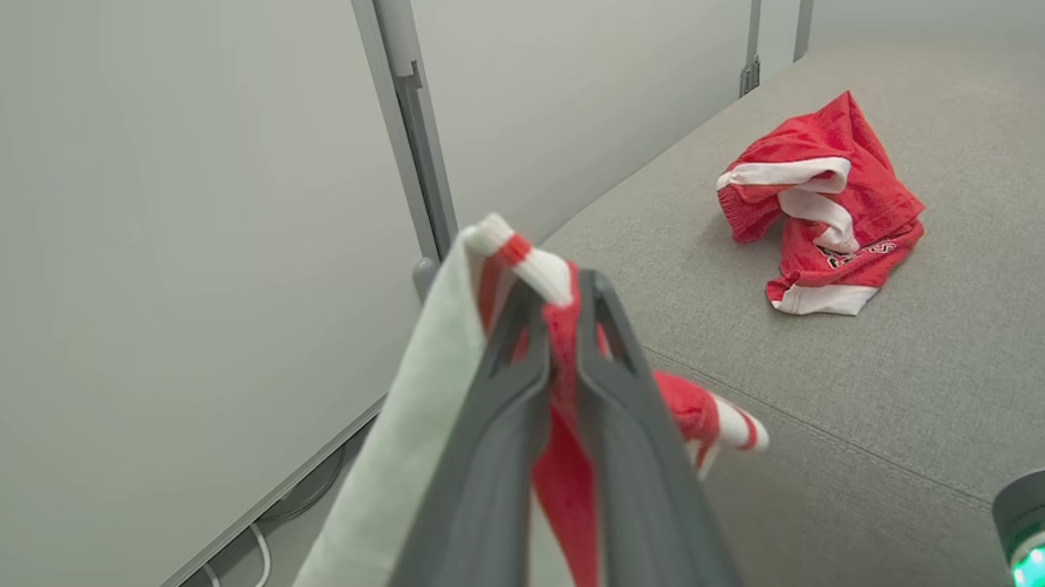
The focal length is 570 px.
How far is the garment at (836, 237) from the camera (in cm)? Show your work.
True span: about 16.0 cm
Opposite edges: (769, 133), (873, 295)
Span in pixels = sqrt((873 - 769)^2 + (295 - 133)^2) = 193 px
Depth = focal length * true span / span in pixels = 570 * 16.0 / 193 = 47.3 cm
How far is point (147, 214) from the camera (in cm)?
51.8
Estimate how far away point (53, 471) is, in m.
0.506
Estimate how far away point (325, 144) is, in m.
0.646
